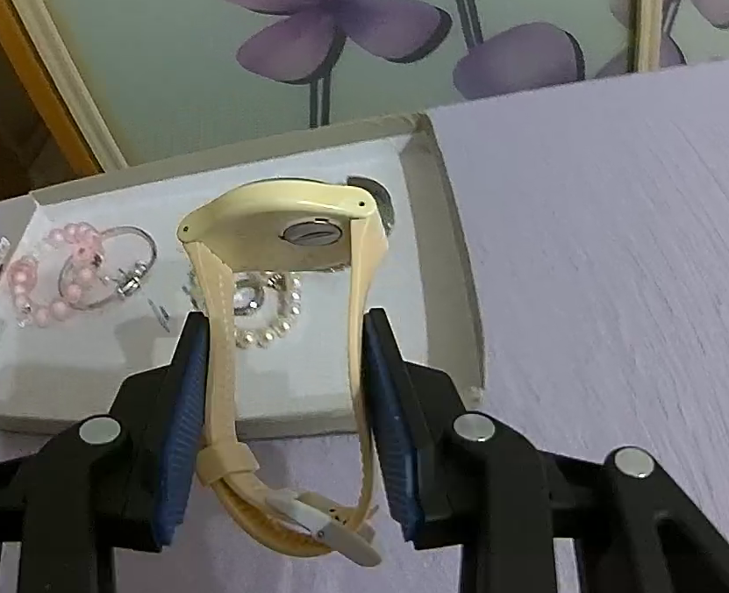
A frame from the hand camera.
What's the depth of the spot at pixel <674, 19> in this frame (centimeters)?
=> About 65.8 centimeters from the camera.
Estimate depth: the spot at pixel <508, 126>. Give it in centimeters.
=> It's roughly 33.4 centimeters from the lens.
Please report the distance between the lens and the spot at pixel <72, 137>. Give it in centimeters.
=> 69.3 centimeters, roughly.
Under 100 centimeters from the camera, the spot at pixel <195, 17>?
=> Yes
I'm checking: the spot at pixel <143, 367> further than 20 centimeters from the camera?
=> Yes
